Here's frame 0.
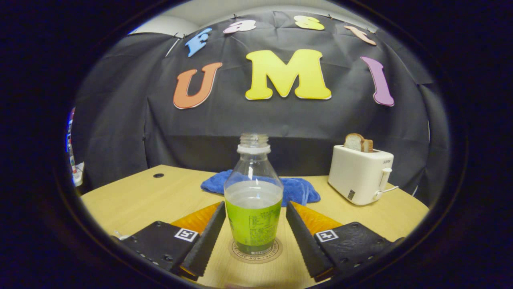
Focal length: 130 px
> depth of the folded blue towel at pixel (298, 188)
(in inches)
13.8 in
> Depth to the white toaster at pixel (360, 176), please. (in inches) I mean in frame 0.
9.6 in
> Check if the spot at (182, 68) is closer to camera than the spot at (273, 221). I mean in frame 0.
no
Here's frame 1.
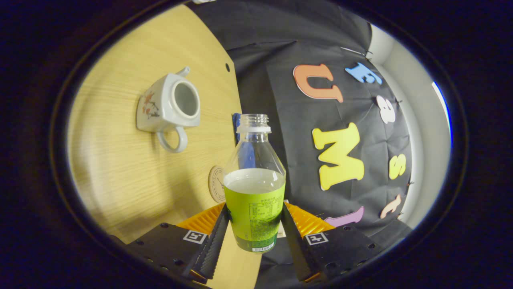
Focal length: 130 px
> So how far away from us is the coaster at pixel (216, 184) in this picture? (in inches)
9.5 in
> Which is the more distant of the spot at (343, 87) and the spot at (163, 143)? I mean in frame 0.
the spot at (163, 143)
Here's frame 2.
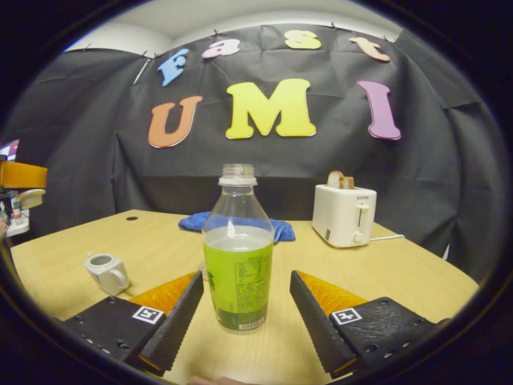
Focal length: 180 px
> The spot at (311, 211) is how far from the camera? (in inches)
25.5 in
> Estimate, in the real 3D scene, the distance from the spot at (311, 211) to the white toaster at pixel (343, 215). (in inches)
10.8 in
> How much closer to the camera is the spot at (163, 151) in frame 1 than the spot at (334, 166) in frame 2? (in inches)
17.5 in
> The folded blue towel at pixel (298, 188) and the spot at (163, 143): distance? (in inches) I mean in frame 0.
32.1 in
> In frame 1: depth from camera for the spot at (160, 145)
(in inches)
5.4 in
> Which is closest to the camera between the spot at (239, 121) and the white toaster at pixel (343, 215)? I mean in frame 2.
the white toaster at pixel (343, 215)
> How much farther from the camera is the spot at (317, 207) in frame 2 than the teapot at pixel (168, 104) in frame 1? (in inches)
17.7 in
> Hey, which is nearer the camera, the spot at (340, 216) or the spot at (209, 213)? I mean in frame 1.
the spot at (209, 213)
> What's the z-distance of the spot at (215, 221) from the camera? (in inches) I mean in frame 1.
3.6 in
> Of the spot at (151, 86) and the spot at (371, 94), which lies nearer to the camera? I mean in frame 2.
the spot at (371, 94)
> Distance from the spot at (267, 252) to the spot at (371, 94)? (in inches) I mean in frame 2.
30.2 in
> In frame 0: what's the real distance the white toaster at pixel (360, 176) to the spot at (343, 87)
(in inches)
16.1 in
